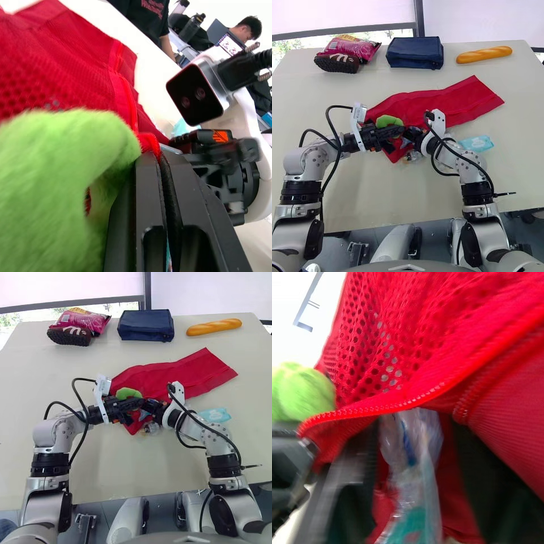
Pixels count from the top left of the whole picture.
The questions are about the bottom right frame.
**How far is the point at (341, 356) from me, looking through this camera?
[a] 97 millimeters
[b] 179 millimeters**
[a] 97 millimeters

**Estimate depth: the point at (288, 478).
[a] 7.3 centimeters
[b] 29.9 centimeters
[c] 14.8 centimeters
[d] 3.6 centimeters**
[a] 7.3 centimeters

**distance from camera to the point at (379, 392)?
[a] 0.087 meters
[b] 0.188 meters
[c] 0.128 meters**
[a] 0.087 meters

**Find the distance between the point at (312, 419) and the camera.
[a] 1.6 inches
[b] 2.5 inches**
[b] 2.5 inches

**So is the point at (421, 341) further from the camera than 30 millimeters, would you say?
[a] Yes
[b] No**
[a] Yes

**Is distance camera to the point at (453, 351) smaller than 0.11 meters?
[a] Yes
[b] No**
[a] Yes

